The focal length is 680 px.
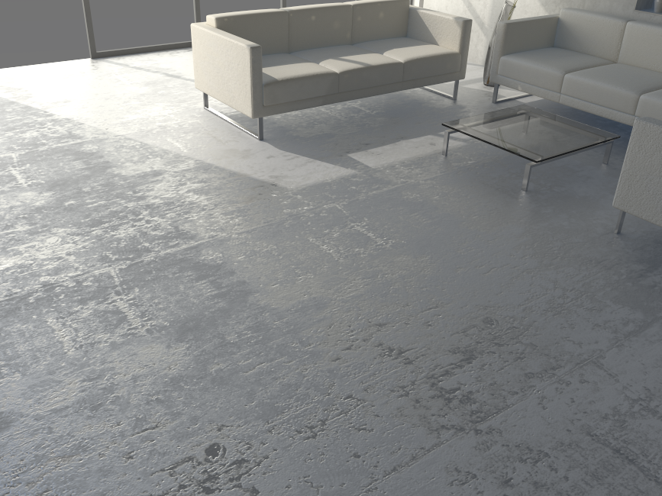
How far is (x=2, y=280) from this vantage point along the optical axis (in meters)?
2.80

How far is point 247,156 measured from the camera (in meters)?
4.10

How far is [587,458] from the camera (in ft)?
6.65

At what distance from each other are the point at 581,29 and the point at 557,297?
3070 mm

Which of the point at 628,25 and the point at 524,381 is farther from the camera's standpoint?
the point at 628,25

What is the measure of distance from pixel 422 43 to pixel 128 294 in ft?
11.2

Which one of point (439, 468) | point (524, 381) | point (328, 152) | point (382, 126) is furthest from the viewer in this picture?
point (382, 126)

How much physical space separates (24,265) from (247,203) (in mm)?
1120

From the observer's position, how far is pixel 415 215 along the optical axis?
3.45 metres

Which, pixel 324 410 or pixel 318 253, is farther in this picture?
pixel 318 253

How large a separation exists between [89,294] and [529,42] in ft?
12.7

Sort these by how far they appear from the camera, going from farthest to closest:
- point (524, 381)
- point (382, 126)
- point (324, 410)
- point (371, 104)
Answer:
point (371, 104) > point (382, 126) > point (524, 381) > point (324, 410)

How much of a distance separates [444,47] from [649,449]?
3.78 metres

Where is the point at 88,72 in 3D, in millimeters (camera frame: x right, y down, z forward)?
(-2007, -1454, 5626)

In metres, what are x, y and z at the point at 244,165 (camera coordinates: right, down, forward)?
(-0.50, -0.48, 3.97)

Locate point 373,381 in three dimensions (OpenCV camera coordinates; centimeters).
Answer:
(15, 46, 231)

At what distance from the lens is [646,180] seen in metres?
3.06

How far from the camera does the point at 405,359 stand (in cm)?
242

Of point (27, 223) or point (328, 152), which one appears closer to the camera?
point (27, 223)

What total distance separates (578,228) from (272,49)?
2.53 metres

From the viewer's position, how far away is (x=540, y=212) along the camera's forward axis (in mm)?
3530

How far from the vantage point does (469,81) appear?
226 inches

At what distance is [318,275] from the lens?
9.54 feet
